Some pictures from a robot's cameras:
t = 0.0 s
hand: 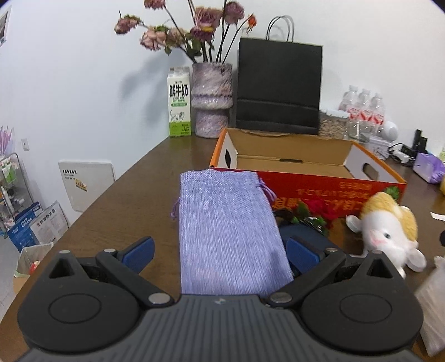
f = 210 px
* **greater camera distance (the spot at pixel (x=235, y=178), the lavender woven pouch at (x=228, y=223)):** spot at pixel (x=235, y=178)
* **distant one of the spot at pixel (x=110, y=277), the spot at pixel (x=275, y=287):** spot at pixel (x=275, y=287)
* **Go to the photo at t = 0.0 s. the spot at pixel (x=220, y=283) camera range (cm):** 16
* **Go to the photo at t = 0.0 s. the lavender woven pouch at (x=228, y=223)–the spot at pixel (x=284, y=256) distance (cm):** 6
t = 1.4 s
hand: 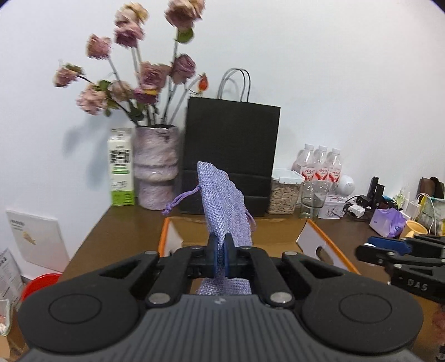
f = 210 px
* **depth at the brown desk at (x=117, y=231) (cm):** 47
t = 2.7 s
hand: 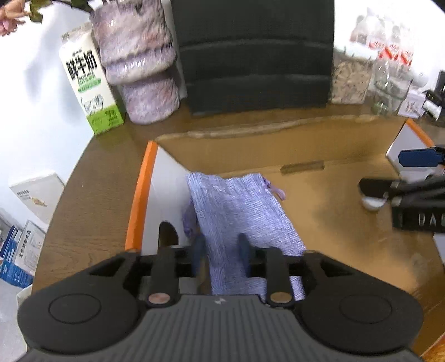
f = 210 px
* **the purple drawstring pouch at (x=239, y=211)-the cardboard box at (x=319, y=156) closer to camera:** purple drawstring pouch
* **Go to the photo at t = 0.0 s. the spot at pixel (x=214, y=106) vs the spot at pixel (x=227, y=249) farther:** spot at pixel (x=214, y=106)
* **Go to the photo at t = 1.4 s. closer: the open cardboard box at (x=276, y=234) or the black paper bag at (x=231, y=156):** open cardboard box
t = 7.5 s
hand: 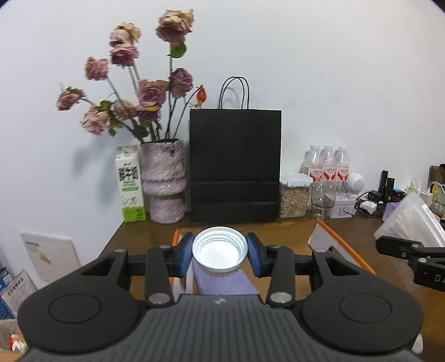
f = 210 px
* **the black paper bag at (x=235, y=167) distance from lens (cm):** 57
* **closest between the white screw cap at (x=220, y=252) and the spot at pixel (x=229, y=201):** white screw cap at (x=220, y=252)
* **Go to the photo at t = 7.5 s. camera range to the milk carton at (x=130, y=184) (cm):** 58
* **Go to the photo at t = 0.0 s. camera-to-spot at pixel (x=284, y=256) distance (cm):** 17
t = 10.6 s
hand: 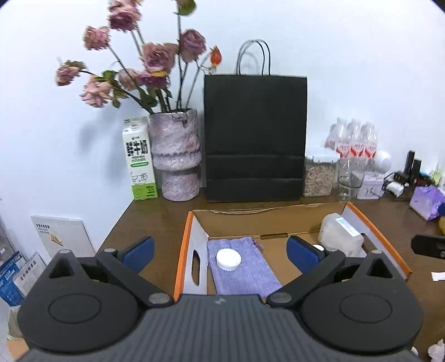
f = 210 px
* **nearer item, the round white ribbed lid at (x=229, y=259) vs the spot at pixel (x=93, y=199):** round white ribbed lid at (x=229, y=259)
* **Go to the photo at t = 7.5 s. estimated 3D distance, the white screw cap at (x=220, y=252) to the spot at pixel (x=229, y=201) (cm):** 47
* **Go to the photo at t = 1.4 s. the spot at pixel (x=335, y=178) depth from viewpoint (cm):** 68
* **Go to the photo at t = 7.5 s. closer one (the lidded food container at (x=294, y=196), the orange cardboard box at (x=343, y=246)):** orange cardboard box
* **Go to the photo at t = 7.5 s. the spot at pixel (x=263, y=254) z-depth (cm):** 10
